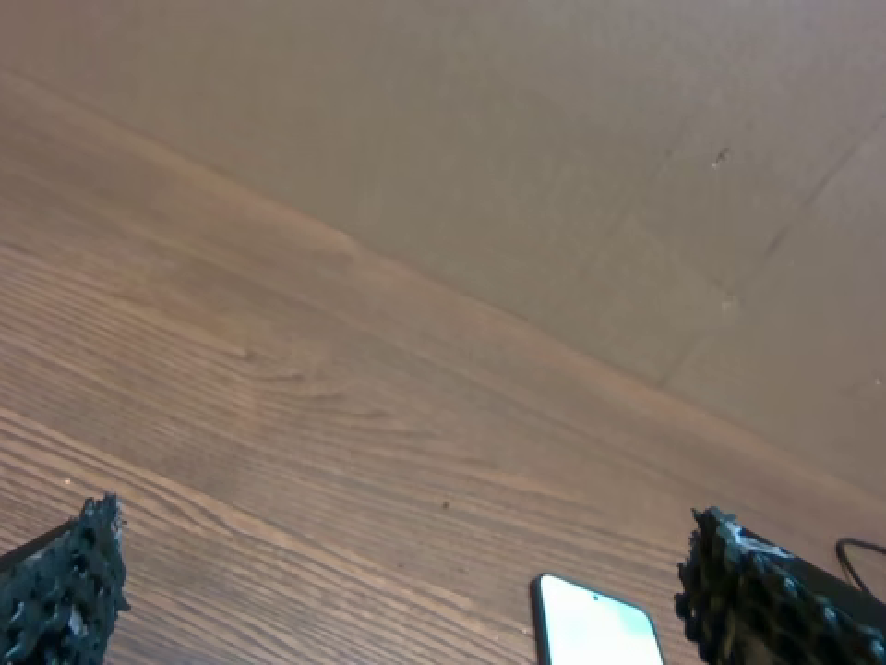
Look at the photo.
forward gap from the gripper tips along the approach axis to the phone at (597, 630)	15 cm.
the phone at (597, 630) lateral position vs fingertips	Right: 10 cm.
EE vertical move in image to aim at the phone at (597, 630)	Down.
